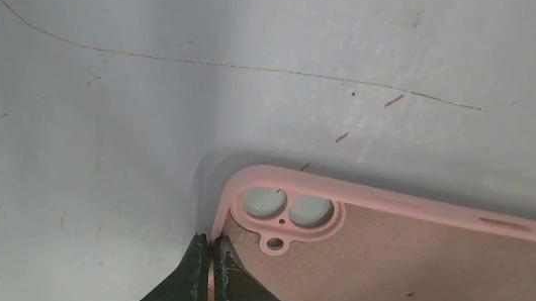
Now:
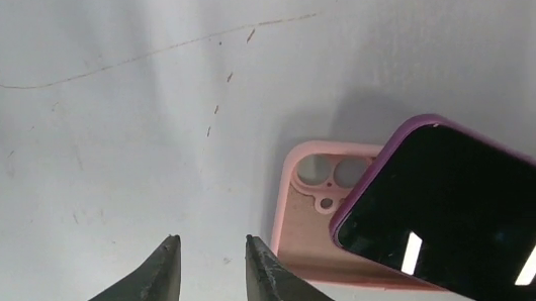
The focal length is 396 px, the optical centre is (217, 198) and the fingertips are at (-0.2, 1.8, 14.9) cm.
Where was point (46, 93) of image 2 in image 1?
[89, 58]
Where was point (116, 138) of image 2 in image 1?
[162, 152]
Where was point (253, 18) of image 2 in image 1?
[409, 82]
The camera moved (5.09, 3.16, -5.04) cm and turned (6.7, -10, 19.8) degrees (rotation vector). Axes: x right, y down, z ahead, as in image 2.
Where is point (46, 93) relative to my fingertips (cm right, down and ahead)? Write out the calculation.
Same point in image 1: (89, 58)
Lens distortion: small
Without the rotation = (89, 58) rotated by (-6.7, 10, -19.8) degrees = (134, 149)
Shift in x = 134 − 46 = 88 px
Pixels from centre = 134 − 217 = -83 px
Depth = (focal length × move right − pixels from centre × move ahead) / shift = (396 × 5.09 − (-83) × (-5.04)) / 88 = (2015.64 − 418.32) / 88 = 1597.32 / 88 = 18.2 cm
Right of the camera ≈ -8.0 cm
Down from the camera ≈ -4.9 cm
From the fingertips = (right, down, depth) − fingertips = (-8.0, -4.9, 18.2) − (-0.2, 1.8, 14.9) = (-7.8, -6.7, 3.3) cm
Between the fingers? no
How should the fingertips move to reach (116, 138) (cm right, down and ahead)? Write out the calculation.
Same point in image 1: (162, 152)
Lens distortion: small
Without the rotation = (162, 152) rotated by (-6.7, 10, -19.8) degrees = (226, 207)
Shift in x = 226 − 116 = 110 px
Pixels from centre = 226 − 217 = 9 px
Depth = (focal length × move right − pixels from centre × move ahead) / shift = (396 × 5.09 − 9 × (-5.04)) / 110 = (2015.64 − (-45.36)) / 110 = 2061 / 110 = 18.7 cm
Right of the camera = (x − centre x) × depth / focal length = (116 − 217) × 18.7 / 396 = -4.8 cm
Down from the camera = (y − centre y) × depth / focal length = (138 − 198) × 18.7 / 396 = -2.8 cm
From the fingertips = (right, down, depth) − fingertips = (-4.8, -2.8, 18.7) − (-0.2, 1.8, 14.9) = (-4.6, -4.6, 3.8) cm
Between the fingers? no
